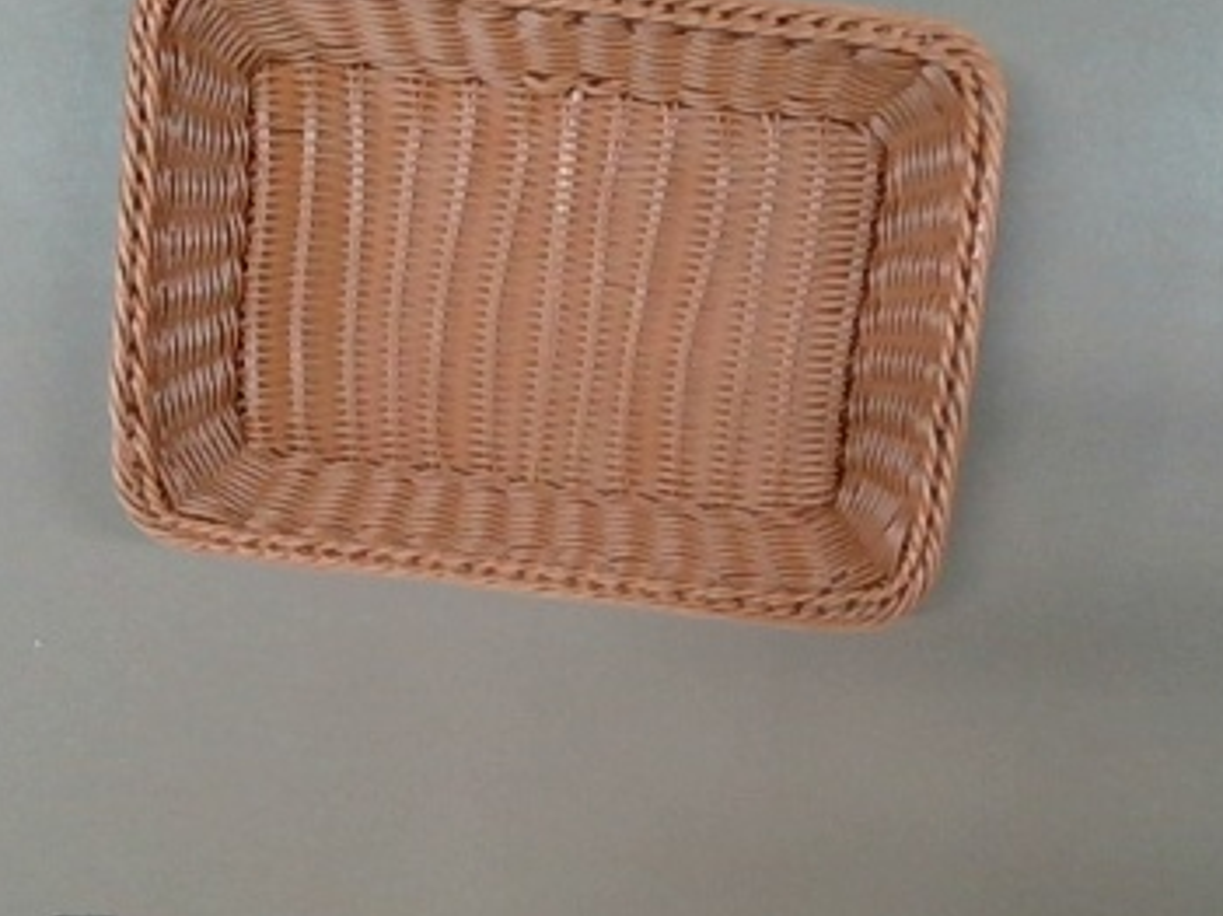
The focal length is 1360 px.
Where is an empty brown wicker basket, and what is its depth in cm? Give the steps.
Position in the image: (529, 557)
Opposite edges: (121, 229), (977, 336)
Size in the image = √((977 - 121)² + (336 - 229)²) = 863 px
Physical size ≈ 34.4 cm
Distance = focal length × physical size / size in the image = 1360 × 34.4 / 863 = 54.2 cm
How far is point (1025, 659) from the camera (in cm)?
63.0
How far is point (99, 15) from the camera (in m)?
0.58
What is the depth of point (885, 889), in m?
0.65
